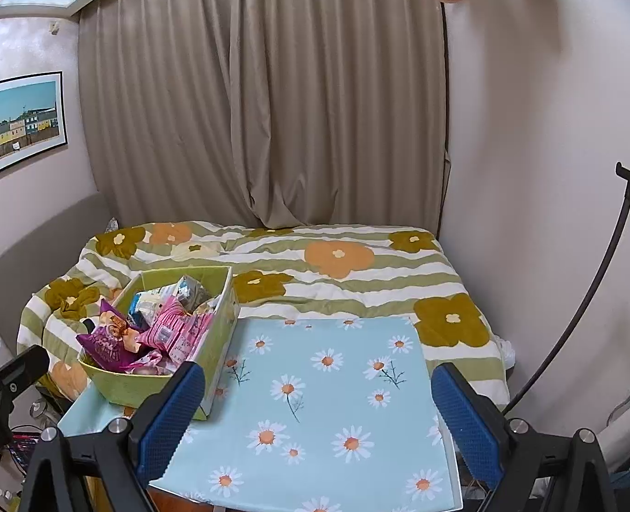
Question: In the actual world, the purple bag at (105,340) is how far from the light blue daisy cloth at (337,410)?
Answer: 41.2 cm

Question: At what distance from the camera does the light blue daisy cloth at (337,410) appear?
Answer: 42.0 cm

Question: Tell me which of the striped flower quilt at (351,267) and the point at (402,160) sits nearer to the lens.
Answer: the striped flower quilt at (351,267)

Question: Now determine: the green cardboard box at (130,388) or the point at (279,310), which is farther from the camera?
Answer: the point at (279,310)

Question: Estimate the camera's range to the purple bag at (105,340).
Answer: 35.9 cm

